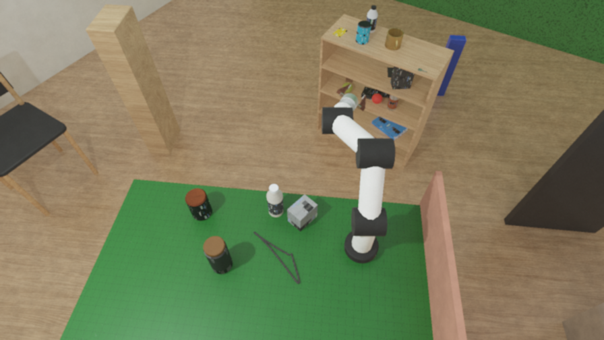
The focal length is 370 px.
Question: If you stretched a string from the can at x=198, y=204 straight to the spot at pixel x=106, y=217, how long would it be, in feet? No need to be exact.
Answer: 5 feet.

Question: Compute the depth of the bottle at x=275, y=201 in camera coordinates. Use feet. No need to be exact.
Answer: 4 feet.

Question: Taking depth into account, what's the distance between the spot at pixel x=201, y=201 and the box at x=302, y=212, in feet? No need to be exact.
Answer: 1 foot.

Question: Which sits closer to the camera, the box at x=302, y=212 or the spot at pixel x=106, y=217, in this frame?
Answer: The box at x=302, y=212.

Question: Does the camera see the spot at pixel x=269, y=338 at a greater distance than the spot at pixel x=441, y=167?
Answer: No.

